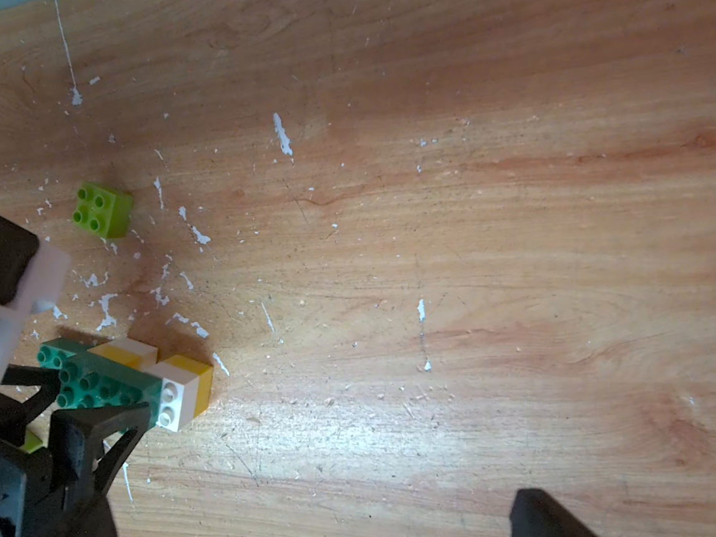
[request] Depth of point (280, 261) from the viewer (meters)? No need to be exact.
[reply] 0.28 m.
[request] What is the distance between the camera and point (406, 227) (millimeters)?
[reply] 265 mm.
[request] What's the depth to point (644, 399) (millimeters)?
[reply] 248 mm.
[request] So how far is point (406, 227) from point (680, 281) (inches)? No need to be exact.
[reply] 6 in.
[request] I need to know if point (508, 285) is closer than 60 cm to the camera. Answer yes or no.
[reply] Yes.
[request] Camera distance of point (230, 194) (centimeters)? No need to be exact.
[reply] 29 cm.
